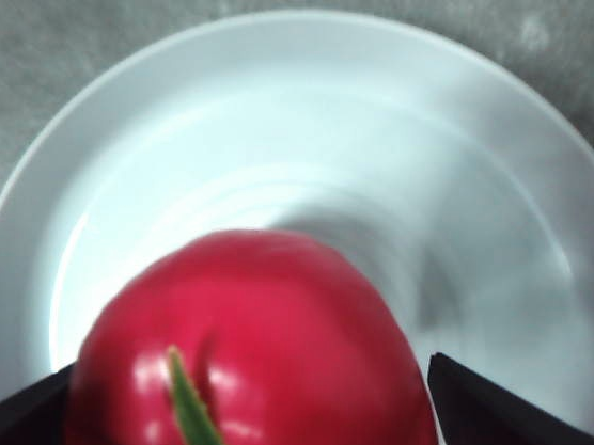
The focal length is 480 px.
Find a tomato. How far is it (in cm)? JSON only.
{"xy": [254, 352], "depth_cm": 7.7}
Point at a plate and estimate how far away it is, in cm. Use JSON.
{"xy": [18, 267], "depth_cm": 15.1}
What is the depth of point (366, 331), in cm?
8.6
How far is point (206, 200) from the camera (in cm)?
14.7
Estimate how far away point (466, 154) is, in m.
0.132
